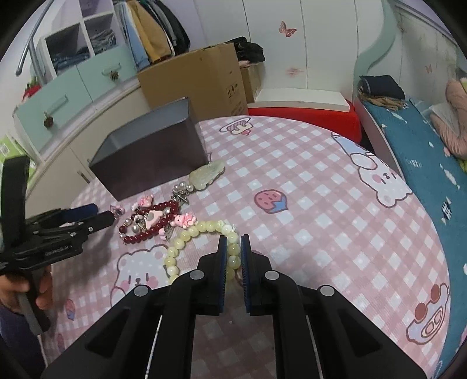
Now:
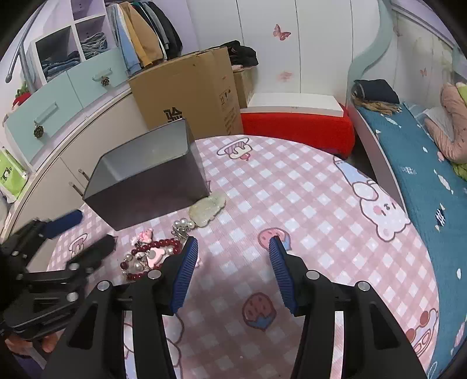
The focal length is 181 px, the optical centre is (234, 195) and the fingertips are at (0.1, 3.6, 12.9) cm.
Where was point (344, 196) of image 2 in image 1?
[341, 164]
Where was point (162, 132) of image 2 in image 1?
[165, 109]
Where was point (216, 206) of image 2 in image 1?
[215, 171]
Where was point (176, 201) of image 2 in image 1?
[177, 169]
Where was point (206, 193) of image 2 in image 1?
[206, 161]
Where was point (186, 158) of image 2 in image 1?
[186, 125]
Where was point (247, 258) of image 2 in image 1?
[242, 217]
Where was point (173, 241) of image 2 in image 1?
[171, 203]
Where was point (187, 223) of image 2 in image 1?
[186, 186]
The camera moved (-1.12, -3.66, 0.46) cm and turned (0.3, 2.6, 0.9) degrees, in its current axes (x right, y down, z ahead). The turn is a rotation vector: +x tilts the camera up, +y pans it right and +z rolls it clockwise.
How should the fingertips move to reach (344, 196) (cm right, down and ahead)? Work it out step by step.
Same point in image 1: (341, 164)
Lens distortion: too large to triangulate
Depth by eye ≈ 17.6 cm
Right of the camera ≈ 12.3 cm
Down from the camera ≈ 0.1 cm
Offset = (right, down, depth) − fingertips = (12.3, 0.1, 17.6) − (0.1, 3.6, 12.9) = (12.2, -3.5, 4.7) cm
Is that point where the fingertips would close? no
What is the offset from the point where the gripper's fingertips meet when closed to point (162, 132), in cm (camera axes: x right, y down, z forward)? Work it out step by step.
Same point in image 1: (165, 109)
Lens distortion: too large to triangulate
Depth by eye ≈ 22.7 cm
Right of the camera ≈ -10.0 cm
Down from the camera ≈ -8.8 cm
Offset = (right, down, depth) − fingertips = (-10.0, -8.8, 22.7) − (0.1, 3.6, 12.9) = (-10.1, -12.4, 9.8) cm
Is that point where the fingertips would close? no
